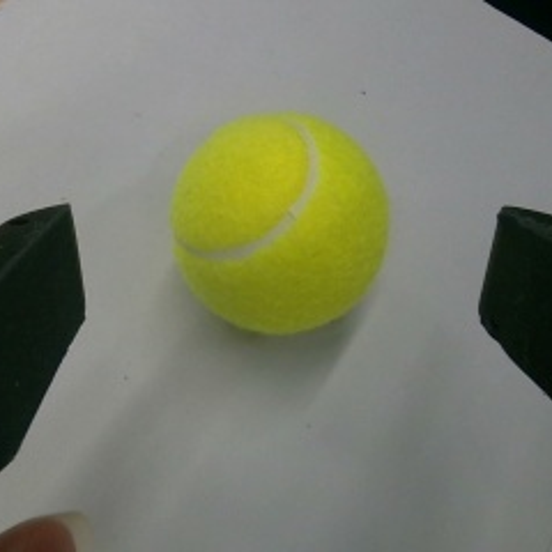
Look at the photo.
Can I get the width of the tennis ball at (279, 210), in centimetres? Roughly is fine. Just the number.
6
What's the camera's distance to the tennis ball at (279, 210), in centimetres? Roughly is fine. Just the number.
12
